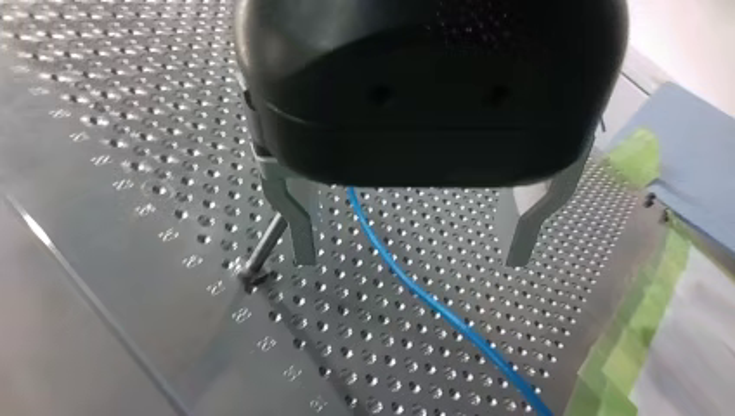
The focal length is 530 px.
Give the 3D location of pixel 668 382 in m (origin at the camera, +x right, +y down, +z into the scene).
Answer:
(0.249, 0.134, 0.447)

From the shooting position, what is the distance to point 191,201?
30.8 cm

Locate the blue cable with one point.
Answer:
(416, 286)

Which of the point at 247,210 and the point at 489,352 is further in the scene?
the point at 489,352

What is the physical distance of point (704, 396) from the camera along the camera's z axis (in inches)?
18.50

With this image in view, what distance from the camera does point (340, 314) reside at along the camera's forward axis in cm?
31.2

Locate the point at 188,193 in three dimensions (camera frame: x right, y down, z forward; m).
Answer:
(-0.109, -0.018, 0.312)

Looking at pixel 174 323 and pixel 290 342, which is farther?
pixel 290 342

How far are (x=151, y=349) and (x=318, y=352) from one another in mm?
84

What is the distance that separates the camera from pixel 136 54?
1.233ft

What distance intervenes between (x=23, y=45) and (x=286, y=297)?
0.227m

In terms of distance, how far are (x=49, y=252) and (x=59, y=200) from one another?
34mm

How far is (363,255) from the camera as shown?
13.91 inches

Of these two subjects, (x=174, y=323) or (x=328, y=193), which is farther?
(x=328, y=193)

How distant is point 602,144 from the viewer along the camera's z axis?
0.803m

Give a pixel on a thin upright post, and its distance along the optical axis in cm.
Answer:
(264, 252), 28.3 cm

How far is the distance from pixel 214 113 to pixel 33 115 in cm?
11.3

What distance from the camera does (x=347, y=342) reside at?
297mm

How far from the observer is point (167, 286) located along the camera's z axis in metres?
0.264
